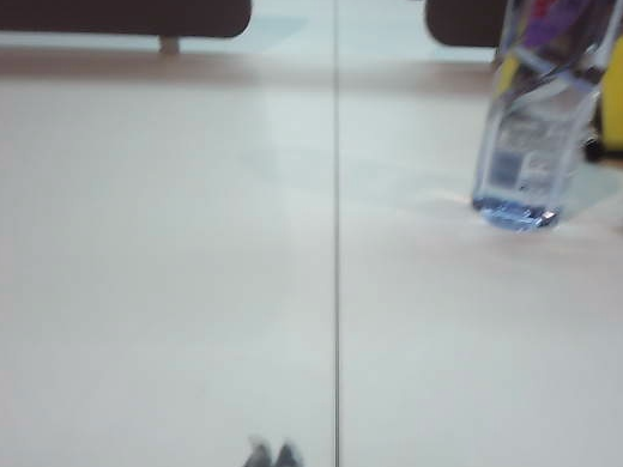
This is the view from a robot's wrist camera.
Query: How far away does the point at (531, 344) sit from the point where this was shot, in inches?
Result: 11.3 in, roughly.
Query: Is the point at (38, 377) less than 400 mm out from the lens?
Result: yes
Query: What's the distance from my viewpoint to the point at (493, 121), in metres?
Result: Roughly 0.355 m from the viewpoint.
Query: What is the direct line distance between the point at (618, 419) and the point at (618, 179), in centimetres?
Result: It's about 25.2 cm.
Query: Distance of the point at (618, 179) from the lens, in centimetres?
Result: It's 43.6 cm away.
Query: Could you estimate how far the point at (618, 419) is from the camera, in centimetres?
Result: Maybe 24.8 cm.
